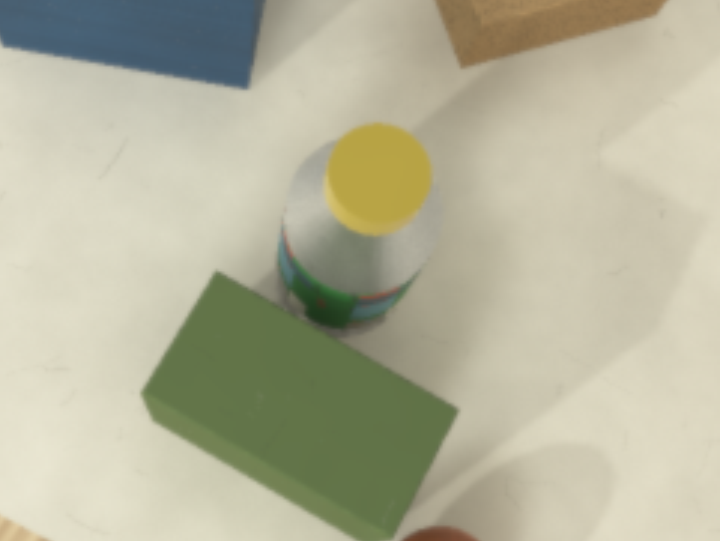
Report the depth value at the block at column 297, row 410.

36.9 cm.

Report the depth value at the bottle at column 357, row 228.

34.6 cm.

Report the depth value at the point at column 599, row 425.

45.1 cm.

Report the depth value at the point at column 258, row 345.

37.3 cm.

Report the depth value at the point at column 473, row 455.

44.3 cm.

Report the depth value at the point at column 476, row 25.

44.6 cm.

How far back from the lens is the point at column 667, row 19?

49.6 cm.

